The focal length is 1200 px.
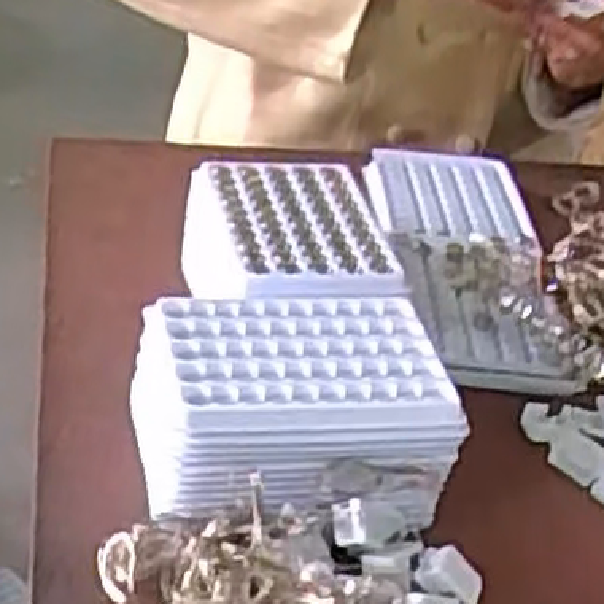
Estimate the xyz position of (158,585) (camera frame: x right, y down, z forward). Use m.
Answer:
(-0.060, 0.117, 0.486)

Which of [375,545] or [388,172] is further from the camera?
[388,172]

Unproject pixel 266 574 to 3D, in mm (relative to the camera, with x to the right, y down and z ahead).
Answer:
(-14, 107, 461)

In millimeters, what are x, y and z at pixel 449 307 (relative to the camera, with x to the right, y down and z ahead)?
(83, 3, 677)

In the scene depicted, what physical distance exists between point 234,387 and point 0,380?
48.44 inches

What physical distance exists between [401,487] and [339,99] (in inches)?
20.03

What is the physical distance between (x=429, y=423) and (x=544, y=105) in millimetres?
602

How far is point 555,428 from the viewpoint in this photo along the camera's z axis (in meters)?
0.612

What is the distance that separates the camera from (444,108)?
3.520 feet

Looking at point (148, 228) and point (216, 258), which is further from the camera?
point (148, 228)

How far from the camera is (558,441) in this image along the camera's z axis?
1.988ft

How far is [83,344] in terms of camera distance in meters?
0.627

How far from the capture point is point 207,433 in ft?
1.589

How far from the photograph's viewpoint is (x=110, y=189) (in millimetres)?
791

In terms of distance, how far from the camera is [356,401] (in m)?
0.508

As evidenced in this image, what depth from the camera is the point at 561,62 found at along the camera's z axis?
92.0cm

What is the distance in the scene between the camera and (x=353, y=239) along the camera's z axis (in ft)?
2.082

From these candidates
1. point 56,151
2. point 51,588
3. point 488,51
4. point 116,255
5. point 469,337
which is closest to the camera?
point 51,588

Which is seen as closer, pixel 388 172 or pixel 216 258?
pixel 216 258

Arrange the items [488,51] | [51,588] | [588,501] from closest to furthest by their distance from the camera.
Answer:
1. [51,588]
2. [588,501]
3. [488,51]

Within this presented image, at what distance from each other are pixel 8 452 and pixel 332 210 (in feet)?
3.468

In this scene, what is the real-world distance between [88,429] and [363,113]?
513 millimetres

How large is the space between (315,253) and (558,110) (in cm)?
49.4
